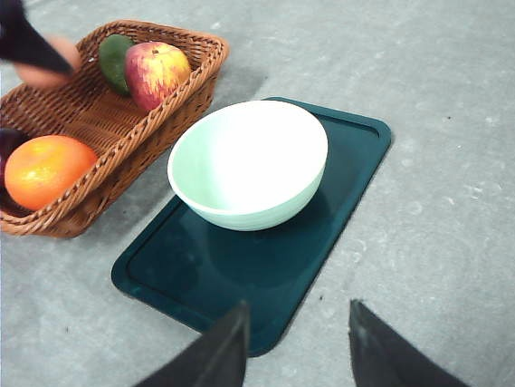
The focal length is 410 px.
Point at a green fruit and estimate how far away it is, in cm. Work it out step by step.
Position in the image: (113, 47)
Opposite edges: (112, 88), (117, 34)
Apparent size = sqrt((117 - 112)^2 + (88 - 34)^2) = 54 px
Real size: about 6.4 cm
Depth = focal length * real size / apparent size = 410 * 6.4 / 54 = 48.6 cm
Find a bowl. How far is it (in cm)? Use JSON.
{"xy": [246, 167], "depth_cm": 39.5}
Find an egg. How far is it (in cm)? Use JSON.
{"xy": [37, 77], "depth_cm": 33.6}
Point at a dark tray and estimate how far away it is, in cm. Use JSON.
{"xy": [190, 267], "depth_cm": 34.5}
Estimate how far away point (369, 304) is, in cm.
31.1
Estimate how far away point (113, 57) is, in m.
0.465
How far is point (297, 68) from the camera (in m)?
0.513
